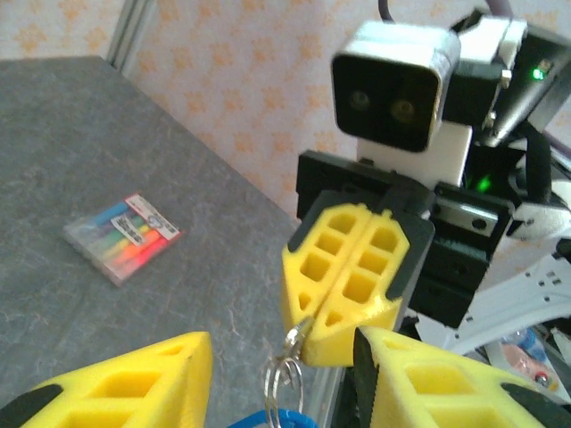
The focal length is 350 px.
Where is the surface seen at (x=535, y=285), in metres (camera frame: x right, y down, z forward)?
(0.306, 0.085, 0.418)

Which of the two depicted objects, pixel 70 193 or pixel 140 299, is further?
pixel 70 193

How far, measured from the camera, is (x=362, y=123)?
0.148 meters

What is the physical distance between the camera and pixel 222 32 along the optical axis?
0.710 metres

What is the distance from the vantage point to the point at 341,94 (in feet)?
0.466

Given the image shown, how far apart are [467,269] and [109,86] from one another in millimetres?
745

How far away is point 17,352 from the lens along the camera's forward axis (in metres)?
0.327

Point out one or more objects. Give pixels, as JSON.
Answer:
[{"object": "keyring", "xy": [285, 379]}]

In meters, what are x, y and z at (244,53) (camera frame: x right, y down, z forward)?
(-0.076, -0.331, 0.714)

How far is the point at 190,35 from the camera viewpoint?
731 mm

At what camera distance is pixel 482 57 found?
0.406 ft

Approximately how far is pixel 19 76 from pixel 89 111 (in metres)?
0.111

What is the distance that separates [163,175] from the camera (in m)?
0.618

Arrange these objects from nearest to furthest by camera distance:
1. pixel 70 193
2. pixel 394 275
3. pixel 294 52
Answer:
pixel 394 275 → pixel 70 193 → pixel 294 52

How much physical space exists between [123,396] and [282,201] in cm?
75.5

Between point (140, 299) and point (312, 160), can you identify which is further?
point (140, 299)

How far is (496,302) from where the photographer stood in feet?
1.430

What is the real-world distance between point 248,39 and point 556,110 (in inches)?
24.24
